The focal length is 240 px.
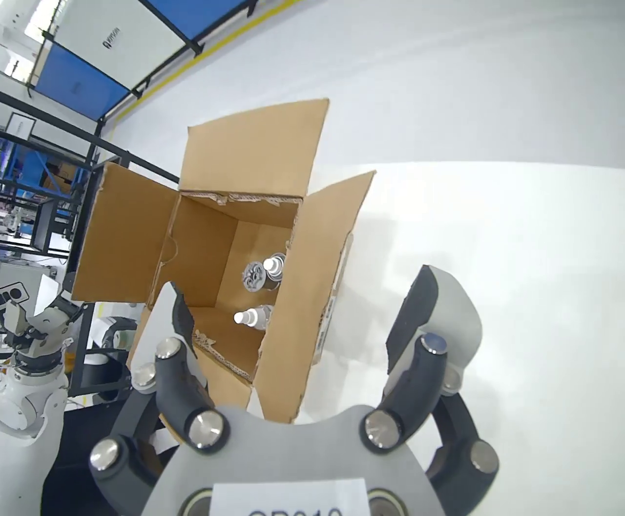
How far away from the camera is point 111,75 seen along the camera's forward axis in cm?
262.6

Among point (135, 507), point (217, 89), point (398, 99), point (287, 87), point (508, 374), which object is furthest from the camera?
point (217, 89)

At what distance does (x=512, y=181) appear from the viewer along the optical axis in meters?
0.292

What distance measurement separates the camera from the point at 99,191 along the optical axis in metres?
0.400

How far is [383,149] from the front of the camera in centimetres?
110.0

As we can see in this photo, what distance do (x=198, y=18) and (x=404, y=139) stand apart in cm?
244.7

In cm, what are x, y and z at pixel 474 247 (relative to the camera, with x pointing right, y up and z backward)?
(22.7, 0.9, -30.6)

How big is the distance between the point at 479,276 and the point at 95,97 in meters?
4.488

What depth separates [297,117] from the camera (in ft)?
0.983

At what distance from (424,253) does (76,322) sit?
91.8 centimetres

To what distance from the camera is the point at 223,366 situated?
304mm

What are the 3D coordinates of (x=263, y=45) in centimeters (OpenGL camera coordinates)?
(-33.6, 171.4, -182.8)

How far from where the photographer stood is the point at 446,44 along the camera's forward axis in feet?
3.339

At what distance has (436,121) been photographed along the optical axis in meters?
0.984

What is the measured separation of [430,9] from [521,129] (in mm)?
872

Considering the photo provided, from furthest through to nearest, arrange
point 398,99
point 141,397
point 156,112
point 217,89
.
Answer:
point 156,112 > point 217,89 > point 398,99 > point 141,397

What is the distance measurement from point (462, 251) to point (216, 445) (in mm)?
353

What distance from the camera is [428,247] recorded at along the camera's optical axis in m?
0.337

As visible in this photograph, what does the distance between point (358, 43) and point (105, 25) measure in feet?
8.547

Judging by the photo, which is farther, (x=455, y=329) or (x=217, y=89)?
(x=217, y=89)

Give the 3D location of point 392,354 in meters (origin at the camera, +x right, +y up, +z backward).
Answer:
(0.032, -0.036, -0.084)

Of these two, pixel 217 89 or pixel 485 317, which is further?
pixel 217 89
